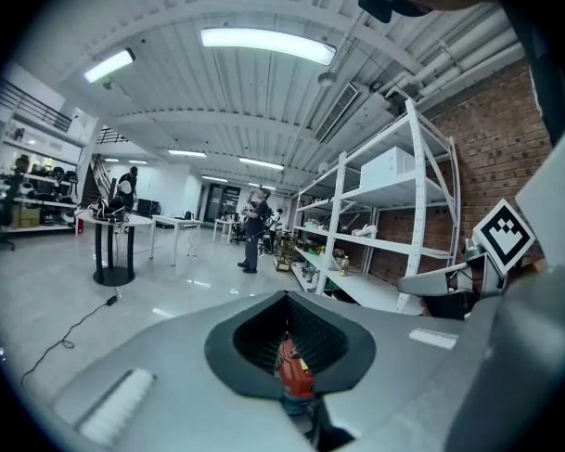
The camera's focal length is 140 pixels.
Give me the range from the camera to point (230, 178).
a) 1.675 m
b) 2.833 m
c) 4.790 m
c)
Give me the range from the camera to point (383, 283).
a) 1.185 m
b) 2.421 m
a)
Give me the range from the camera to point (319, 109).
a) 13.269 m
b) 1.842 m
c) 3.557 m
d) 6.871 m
b)
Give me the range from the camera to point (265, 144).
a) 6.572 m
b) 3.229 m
b)
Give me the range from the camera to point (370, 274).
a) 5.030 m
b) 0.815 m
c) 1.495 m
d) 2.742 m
c)
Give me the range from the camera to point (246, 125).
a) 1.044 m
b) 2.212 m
b)
